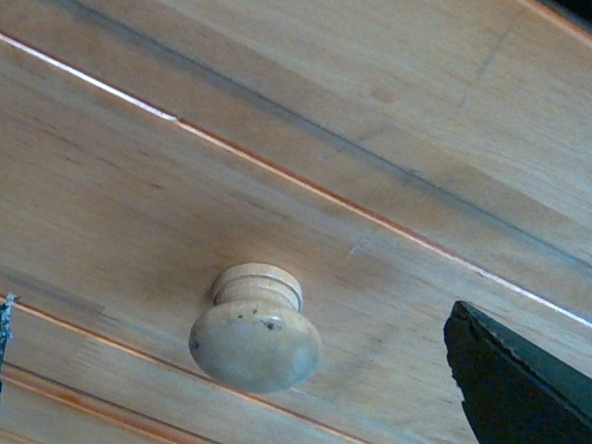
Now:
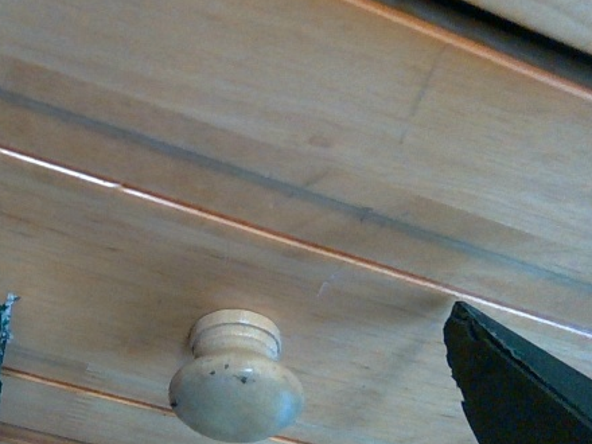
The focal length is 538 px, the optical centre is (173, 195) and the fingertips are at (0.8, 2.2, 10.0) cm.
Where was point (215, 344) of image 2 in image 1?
[241, 294]
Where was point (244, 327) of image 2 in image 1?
[270, 281]
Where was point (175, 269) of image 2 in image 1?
[212, 215]
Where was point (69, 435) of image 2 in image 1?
[69, 382]
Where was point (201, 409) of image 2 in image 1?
[222, 352]
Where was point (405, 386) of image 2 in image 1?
[412, 365]
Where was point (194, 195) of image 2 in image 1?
[247, 138]
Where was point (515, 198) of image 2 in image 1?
[559, 177]
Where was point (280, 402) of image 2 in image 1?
[301, 353]
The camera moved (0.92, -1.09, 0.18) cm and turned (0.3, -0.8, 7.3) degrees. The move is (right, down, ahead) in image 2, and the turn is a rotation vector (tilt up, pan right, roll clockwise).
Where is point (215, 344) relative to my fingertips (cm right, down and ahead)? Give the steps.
Match in image 1: (241, 294)
Lens distortion: small
Without the rotation = (241, 294) rotated by (-0.3, 0.8, -7.3) degrees = (261, 287)
Shift in y = 287 - 344 = -57 px
Pixels from centre = 287 - 195 = 92 px
Depth = (focal length * move down - pixels from centre * move ahead) / shift = (538 * (-1.09) - 92 * 0.18) / (-57) = (-586.42 - 16.56) / (-57) = -602.98 / (-57) = 10.6 cm
Right of the camera = (x - centre x) * depth / focal length = (215 - 173) * 10.6 / 538 = 0.8 cm
Down from the camera = (y - centre y) * depth / focal length = (344 - 195) * 10.6 / 538 = 2.9 cm
From the fingertips = (right, down, depth) - fingertips = (0.8, 2.9, 10.6) - (0.8, 2.2, 10.0) = (0.0, 0.7, 0.6) cm
Between the fingers? yes
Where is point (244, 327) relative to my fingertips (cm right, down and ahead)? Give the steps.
Match in image 1: (270, 281)
Lens distortion: small
Without the rotation = (270, 281) rotated by (-0.3, 0.8, -7.3) degrees = (288, 271)
Shift in y = 271 - 327 = -56 px
Pixels from centre = 271 - 195 = 76 px
Depth = (focal length * move down - pixels from centre * move ahead) / shift = (538 * (-1.09) - 76 * 0.18) / (-56) = (-586.42 - 13.68) / (-56) = -600.1 / (-56) = 10.7 cm
Right of the camera = (x - centre x) * depth / focal length = (244 - 173) * 10.7 / 538 = 1.4 cm
Down from the camera = (y - centre y) * depth / focal length = (327 - 195) * 10.7 / 538 = 2.6 cm
From the fingertips = (right, down, depth) - fingertips = (1.4, 2.6, 10.7) - (0.8, 2.2, 10.0) = (0.6, 0.4, 0.7) cm
Between the fingers? yes
